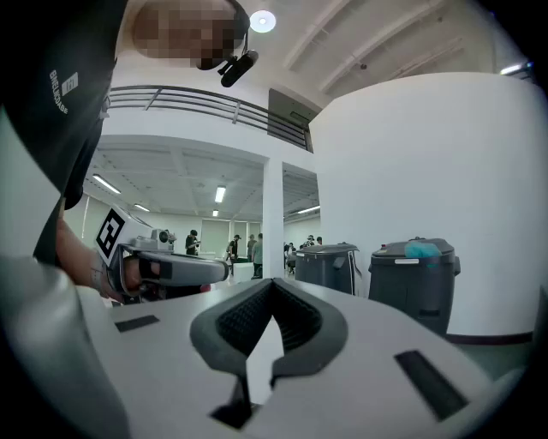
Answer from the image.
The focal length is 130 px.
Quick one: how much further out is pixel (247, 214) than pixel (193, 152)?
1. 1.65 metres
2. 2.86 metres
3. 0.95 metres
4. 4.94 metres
2
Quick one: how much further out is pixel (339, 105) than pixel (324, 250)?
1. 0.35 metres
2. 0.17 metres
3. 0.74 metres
3
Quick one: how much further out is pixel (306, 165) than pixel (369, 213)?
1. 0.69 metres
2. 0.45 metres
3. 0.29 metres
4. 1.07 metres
4
